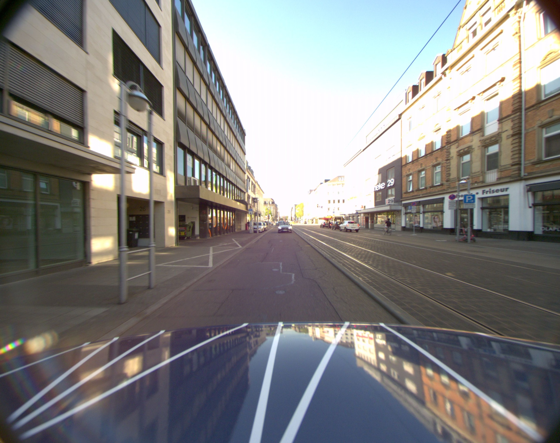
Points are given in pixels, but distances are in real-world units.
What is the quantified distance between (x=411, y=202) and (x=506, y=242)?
9667 millimetres

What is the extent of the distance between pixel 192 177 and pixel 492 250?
62.0 ft

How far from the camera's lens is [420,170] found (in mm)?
23735

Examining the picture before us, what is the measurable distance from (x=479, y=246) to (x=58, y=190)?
2089 cm

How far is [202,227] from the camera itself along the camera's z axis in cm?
1721

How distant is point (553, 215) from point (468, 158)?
741 centimetres

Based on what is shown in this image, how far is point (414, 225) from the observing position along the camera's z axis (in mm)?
25666

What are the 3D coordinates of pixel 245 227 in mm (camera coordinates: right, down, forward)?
(-6357, 658, 35316)

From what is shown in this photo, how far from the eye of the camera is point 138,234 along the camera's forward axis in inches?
452

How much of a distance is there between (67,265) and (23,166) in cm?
372

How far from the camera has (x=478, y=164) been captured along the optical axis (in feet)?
53.6

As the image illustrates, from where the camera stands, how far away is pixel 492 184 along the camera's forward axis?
1531cm

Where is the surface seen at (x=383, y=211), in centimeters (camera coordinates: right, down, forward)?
(1855, -225, 3561)

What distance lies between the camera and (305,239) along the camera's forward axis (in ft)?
50.7

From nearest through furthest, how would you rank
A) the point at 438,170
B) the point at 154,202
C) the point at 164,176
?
the point at 154,202
the point at 164,176
the point at 438,170

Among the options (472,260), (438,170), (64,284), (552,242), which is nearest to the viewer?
(64,284)

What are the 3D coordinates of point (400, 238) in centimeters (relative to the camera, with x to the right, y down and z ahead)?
(1051, 127, 1727)

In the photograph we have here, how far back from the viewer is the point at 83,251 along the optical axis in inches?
260

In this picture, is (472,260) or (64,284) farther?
(472,260)

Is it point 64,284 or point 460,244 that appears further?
point 460,244

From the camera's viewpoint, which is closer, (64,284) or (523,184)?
(64,284)

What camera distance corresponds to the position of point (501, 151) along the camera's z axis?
14610mm

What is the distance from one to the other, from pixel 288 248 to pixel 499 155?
57.6 feet
